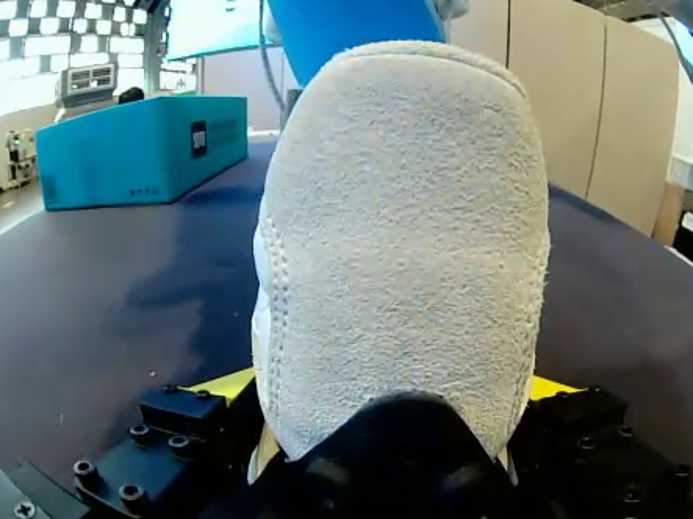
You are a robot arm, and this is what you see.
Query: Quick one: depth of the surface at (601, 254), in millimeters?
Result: Depth: 262 millimeters.
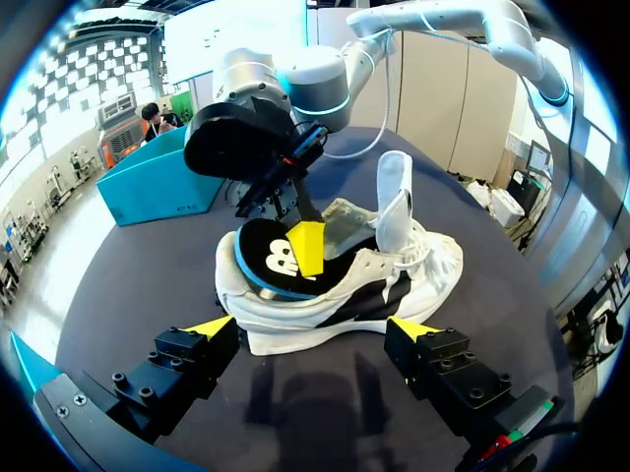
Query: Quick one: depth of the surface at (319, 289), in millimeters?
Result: Depth: 153 millimeters.
